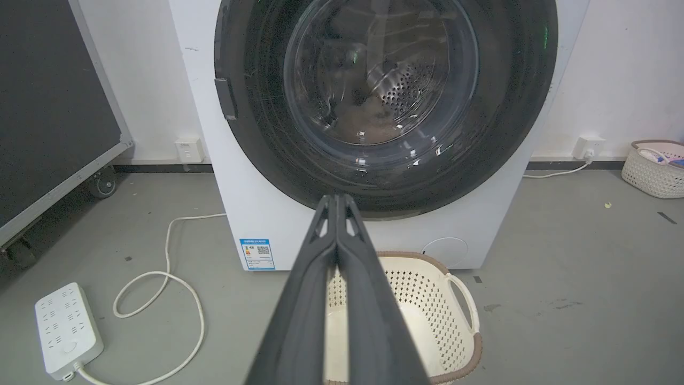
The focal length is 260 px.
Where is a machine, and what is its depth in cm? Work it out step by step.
Pixel: (374, 99)
Endpoints: (204, 135), (538, 135)
Apparent size = 538 - 204 = 334 px
Real size ≈ 60.6 cm
Distance = focal length × real size / apparent size = 260 × 60.6 / 334 = 47.2 cm
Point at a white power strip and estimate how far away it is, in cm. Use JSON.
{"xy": [72, 344], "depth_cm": 51.6}
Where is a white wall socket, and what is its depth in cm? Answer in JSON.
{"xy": [588, 142], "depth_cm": 104.0}
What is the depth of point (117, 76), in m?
0.941
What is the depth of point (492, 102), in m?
0.401
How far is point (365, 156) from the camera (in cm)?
52.3
